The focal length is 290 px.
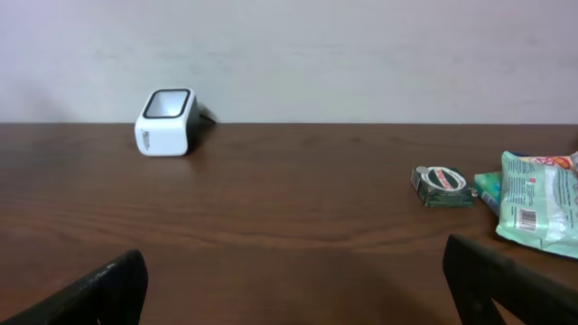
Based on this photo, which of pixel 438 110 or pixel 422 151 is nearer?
pixel 422 151

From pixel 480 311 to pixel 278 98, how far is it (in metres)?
0.55

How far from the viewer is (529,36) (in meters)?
0.51

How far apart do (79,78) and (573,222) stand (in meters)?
0.83

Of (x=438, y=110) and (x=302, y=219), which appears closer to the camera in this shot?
(x=302, y=219)

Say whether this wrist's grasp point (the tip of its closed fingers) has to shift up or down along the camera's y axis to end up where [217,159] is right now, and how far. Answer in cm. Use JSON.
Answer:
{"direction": "up", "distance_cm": 3.8}

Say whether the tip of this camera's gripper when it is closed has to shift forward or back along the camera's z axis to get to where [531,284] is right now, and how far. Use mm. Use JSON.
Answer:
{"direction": "back", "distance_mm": 31}

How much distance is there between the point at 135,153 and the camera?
0.53 meters

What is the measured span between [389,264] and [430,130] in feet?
1.19

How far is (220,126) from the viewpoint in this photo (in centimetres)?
61.9

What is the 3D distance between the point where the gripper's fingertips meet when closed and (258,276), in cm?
21.7

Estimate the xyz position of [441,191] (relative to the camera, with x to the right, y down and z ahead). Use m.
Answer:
(0.194, 0.038, 0.366)

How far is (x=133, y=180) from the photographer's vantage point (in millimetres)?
453

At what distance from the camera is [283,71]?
0.57 metres

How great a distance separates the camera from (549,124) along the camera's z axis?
0.58 m

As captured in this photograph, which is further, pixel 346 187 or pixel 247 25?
pixel 247 25

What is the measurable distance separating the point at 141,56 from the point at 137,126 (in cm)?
17.9

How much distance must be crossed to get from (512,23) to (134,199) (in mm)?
676

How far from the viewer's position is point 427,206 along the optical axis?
37.7 cm

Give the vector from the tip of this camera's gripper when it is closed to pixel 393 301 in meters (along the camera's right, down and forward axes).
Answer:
(0.097, 0.093, 0.170)

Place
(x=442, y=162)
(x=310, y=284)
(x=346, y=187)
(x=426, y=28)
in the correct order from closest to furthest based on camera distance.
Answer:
(x=310, y=284) → (x=346, y=187) → (x=442, y=162) → (x=426, y=28)

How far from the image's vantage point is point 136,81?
608 millimetres

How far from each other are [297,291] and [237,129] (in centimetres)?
39.5

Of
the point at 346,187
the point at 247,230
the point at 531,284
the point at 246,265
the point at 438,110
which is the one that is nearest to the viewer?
the point at 531,284

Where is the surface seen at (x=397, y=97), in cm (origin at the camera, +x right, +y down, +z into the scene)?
(22.1, -12.6, 57.9)

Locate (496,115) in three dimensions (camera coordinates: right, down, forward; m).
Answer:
(0.419, -0.092, 0.579)

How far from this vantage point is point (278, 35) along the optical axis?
1.777ft
